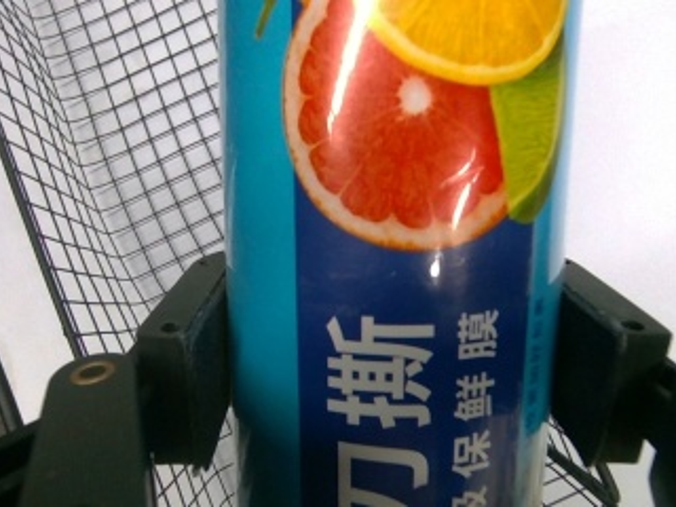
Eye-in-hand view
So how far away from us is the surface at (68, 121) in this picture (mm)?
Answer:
243 millimetres
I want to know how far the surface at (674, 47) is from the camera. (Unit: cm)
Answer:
23.8 centimetres
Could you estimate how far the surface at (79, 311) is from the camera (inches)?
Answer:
9.1 inches
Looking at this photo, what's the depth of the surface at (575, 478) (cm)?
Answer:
22.0 centimetres
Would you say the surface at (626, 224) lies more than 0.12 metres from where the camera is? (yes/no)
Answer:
yes
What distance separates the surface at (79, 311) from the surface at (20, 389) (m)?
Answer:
0.051 metres
